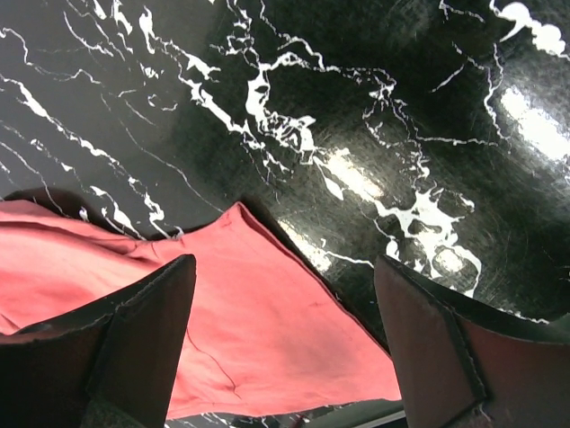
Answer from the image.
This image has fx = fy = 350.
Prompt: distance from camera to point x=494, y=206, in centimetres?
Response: The camera is 17.7 cm from point x=494, y=206.

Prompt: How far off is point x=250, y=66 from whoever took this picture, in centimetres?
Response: 19.2 cm, roughly.

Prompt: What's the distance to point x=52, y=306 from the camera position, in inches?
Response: I'd say 13.7 in.

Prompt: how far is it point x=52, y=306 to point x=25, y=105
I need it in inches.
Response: Approximately 7.6 in.

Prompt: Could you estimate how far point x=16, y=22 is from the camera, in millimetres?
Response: I'd estimate 242 mm.

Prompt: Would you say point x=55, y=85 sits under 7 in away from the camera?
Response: No

